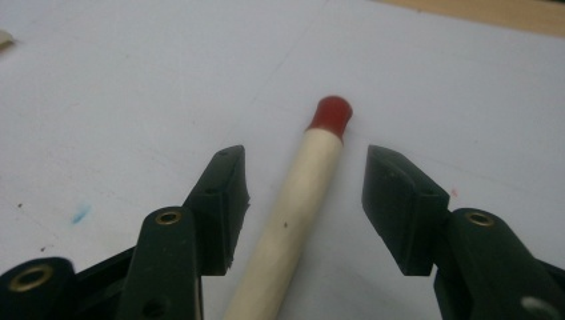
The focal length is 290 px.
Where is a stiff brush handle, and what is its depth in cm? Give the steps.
Location: (300, 214)
Edges: (275, 205), (313, 221)
Size in pixels = √((313 - 275)² + (221 - 205)²) = 41 px
Real size ≈ 2.0 cm
Distance from the camera = focal length · real size / size in pixels = 290 · 2.0 / 41 = 14.1 cm
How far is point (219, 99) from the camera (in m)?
0.203
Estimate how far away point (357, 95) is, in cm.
20.0
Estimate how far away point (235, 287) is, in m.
0.136
